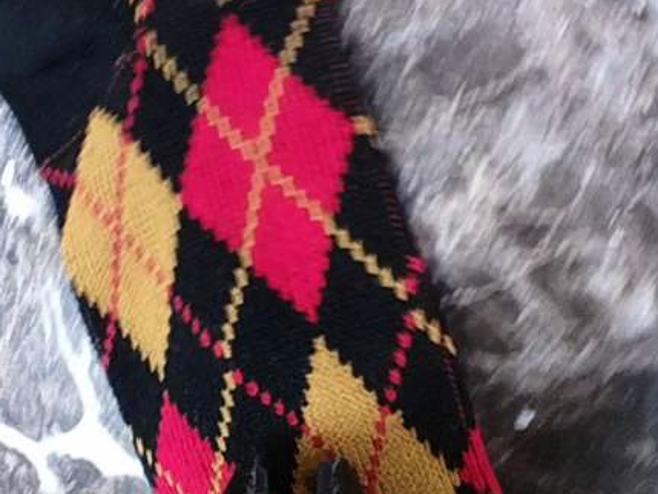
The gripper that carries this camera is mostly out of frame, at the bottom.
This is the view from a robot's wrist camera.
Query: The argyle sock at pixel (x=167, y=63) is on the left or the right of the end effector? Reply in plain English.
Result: The argyle sock at pixel (x=167, y=63)? left.
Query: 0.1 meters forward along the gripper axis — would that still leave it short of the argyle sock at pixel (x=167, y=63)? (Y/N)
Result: N
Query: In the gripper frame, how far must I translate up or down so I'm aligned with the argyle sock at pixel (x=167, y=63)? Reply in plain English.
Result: Around 0.071 meters up, I think.
